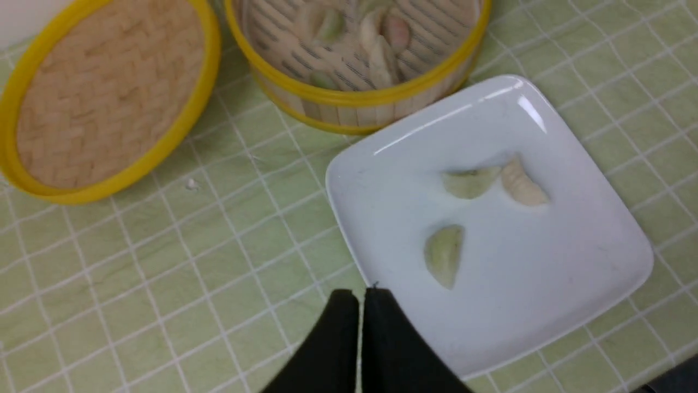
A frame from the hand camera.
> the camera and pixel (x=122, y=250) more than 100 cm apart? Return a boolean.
False
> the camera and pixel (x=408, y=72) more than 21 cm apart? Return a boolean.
True
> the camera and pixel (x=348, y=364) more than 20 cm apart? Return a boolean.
False
